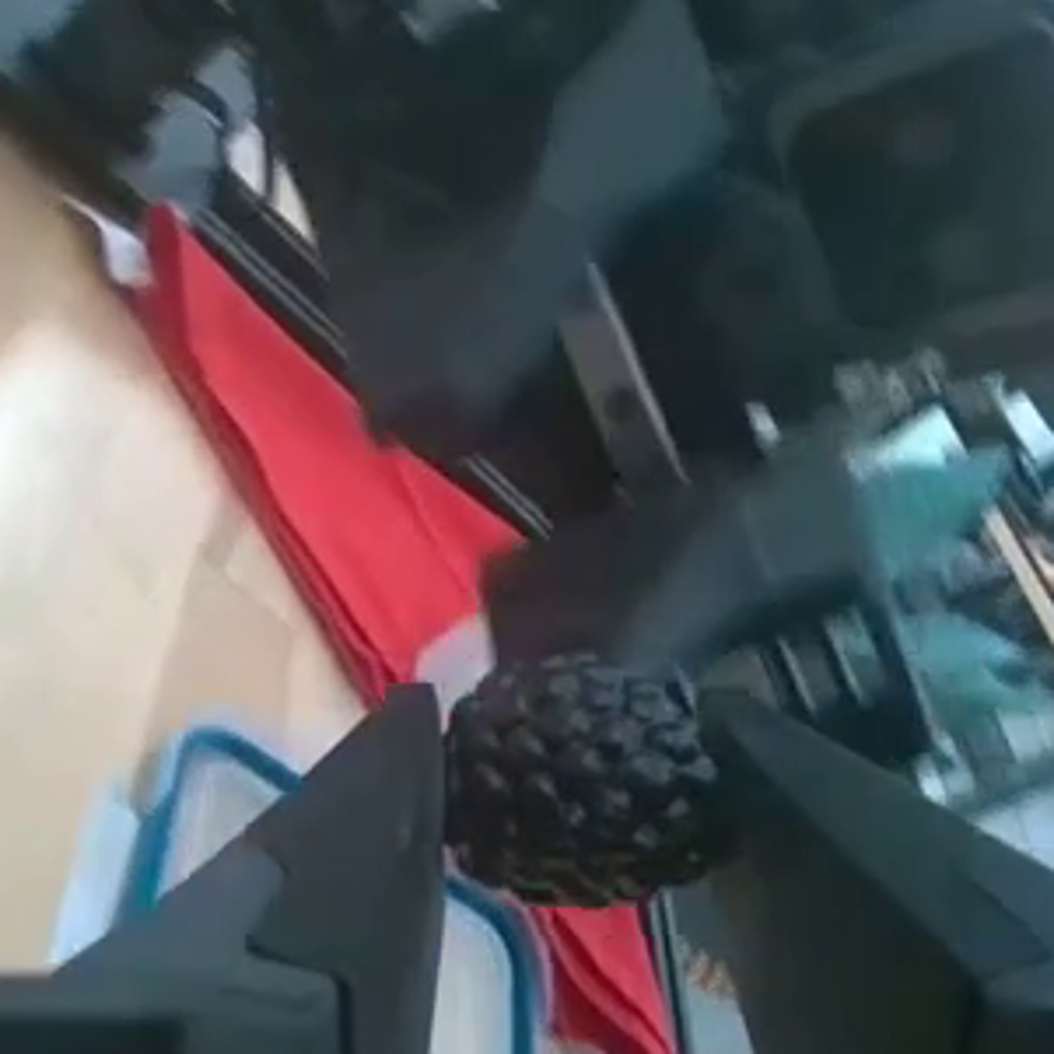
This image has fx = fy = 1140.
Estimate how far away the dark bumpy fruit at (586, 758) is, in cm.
10.1
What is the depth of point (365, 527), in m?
0.509
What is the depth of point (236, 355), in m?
0.487
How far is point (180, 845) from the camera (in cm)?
33.2
